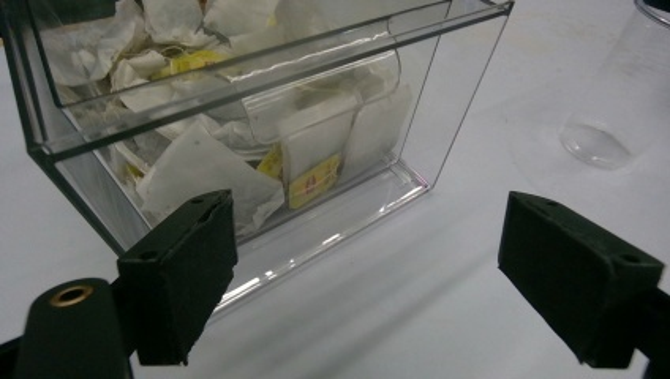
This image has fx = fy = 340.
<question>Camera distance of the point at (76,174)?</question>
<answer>3.1 in.</answer>
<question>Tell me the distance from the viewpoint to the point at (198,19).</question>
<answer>7.6 in.</answer>
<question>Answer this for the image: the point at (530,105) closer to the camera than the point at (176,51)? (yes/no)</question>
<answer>No.</answer>
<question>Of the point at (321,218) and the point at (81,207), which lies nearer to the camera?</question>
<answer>The point at (81,207).</answer>
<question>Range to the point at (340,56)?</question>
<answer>3.8 in.</answer>
